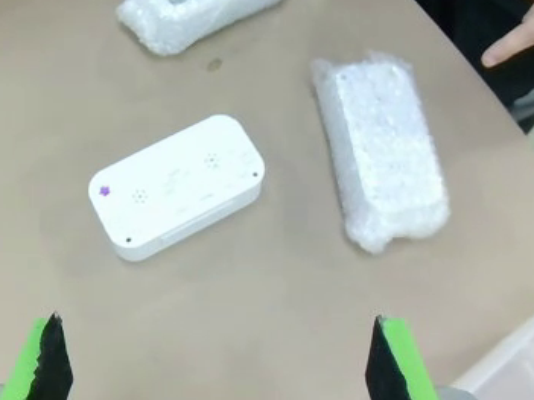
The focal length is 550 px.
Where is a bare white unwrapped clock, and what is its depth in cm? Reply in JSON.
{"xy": [178, 184], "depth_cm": 43.0}
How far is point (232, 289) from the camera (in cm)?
44.7
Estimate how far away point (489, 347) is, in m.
0.422
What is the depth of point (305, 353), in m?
0.426
